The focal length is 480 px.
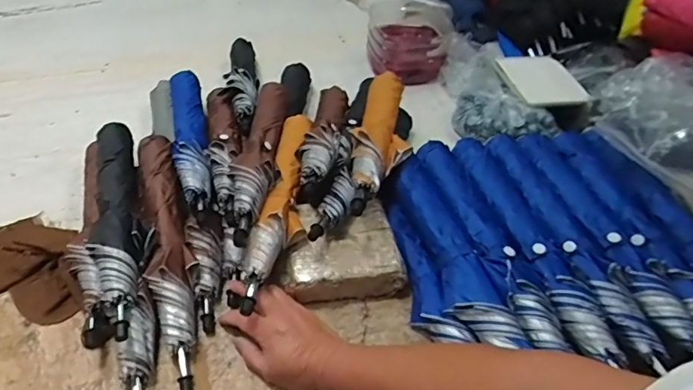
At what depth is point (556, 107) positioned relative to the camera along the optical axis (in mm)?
803

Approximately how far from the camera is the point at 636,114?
0.683 metres

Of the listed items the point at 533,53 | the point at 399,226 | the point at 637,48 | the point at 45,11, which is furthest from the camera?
the point at 45,11

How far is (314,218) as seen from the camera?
595 mm

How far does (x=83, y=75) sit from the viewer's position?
3.014 ft

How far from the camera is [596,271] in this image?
1.772 feet

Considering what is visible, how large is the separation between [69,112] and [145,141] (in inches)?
11.66

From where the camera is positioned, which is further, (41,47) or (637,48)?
(41,47)

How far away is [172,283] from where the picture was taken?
522mm

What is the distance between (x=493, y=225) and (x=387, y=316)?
0.534 ft

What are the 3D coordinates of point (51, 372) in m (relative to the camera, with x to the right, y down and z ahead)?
(-0.317, 0.191, 0.489)

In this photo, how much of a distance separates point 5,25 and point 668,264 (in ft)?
4.539

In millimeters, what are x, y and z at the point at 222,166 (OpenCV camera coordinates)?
(-166, -38, 616)

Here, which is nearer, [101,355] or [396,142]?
[101,355]

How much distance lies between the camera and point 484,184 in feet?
2.046

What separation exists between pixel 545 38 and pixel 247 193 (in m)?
0.672

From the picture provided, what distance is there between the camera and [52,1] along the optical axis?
187.3 cm

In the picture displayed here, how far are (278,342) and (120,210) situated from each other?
24.8cm

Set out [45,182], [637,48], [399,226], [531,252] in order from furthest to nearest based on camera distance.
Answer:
[637,48]
[45,182]
[399,226]
[531,252]

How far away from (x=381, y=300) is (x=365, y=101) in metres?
0.313

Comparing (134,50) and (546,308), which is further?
(134,50)

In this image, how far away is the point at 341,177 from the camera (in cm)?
60.9

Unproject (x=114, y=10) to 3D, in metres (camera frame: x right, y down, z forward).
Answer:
(-0.578, -0.460, 1.113)
